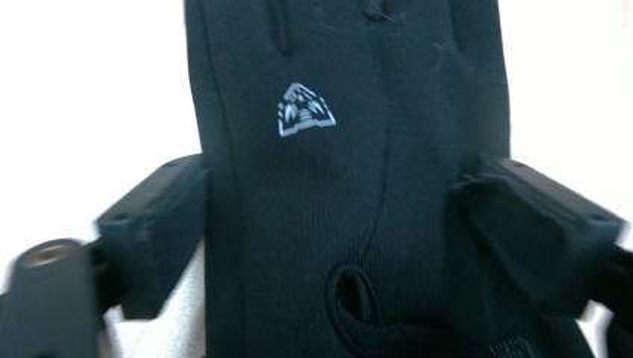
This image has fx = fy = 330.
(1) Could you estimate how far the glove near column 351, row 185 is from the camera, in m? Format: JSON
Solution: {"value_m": 0.094}
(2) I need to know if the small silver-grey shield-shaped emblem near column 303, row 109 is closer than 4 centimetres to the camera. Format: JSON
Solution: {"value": false}
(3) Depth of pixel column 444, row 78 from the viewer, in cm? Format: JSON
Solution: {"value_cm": 10.8}
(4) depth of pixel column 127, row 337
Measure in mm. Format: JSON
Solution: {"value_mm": 87}
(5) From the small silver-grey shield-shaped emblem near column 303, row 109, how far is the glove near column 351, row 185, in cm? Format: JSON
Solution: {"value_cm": 2.8}
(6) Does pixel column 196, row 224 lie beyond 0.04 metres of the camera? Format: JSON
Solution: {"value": true}
